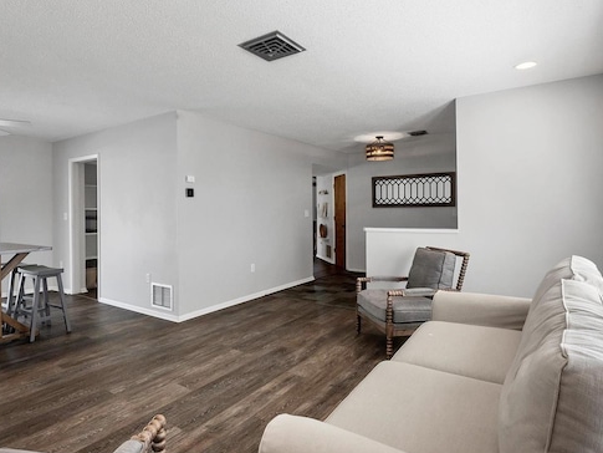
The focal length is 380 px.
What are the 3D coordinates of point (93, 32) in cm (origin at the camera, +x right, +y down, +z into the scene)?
(-137, -128, 237)

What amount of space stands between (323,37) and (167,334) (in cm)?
318

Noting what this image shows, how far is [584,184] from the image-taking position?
349cm

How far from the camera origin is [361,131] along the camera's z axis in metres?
5.64

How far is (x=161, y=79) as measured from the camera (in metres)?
3.23

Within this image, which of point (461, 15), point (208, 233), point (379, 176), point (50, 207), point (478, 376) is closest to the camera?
point (478, 376)

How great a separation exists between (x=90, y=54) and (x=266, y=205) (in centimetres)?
337

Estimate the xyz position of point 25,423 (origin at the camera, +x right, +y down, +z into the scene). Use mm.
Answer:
(-1651, 1175, 2226)

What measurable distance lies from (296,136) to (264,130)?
0.70m

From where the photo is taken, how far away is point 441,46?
2.72 meters

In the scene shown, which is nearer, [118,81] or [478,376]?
[478,376]

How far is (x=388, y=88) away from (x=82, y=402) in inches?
142

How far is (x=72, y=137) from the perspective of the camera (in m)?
5.70

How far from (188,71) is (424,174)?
497 centimetres

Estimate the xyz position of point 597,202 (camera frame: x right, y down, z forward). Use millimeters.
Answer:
(2634, -223, 3458)

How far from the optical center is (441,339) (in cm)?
220

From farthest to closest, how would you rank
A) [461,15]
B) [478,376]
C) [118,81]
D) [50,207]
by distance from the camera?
[50,207], [118,81], [461,15], [478,376]

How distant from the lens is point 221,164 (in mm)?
4891

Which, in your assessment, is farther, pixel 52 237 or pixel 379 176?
pixel 379 176

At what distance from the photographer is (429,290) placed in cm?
329

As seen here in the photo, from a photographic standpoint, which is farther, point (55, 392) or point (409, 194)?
point (409, 194)

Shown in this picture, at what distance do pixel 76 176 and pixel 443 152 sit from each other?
617cm

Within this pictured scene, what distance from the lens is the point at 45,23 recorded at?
7.31 ft
